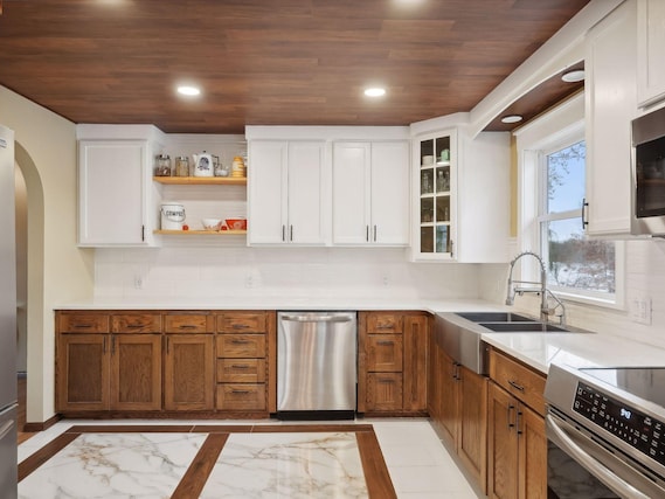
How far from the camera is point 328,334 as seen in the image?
11.7ft

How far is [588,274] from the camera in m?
2.78

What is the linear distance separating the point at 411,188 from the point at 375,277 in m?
0.87

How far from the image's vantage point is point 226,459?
2.91m

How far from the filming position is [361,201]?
12.9 feet

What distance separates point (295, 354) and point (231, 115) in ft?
6.15

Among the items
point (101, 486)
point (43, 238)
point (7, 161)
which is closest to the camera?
point (7, 161)

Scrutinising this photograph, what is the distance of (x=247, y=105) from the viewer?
3.34 meters

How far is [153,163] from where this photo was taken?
397 cm

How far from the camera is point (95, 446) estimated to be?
309 centimetres

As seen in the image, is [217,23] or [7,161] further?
[217,23]

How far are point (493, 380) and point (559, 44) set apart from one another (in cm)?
162

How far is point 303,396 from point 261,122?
2.17 meters

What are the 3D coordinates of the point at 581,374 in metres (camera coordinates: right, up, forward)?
(0.79, -0.40, 1.51)

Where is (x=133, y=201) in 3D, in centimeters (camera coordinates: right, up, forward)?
(-162, 39, 384)

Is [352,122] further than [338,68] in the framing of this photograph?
Yes

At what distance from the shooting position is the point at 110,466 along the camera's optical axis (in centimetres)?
281

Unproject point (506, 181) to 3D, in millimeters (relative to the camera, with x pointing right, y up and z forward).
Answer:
(1349, 525, 3678)

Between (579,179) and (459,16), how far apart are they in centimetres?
140

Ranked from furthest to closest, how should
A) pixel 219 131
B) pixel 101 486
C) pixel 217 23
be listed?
pixel 219 131, pixel 101 486, pixel 217 23

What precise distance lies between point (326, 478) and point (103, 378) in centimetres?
192

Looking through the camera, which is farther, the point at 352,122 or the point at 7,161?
the point at 352,122

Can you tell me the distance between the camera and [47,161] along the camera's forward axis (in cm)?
343
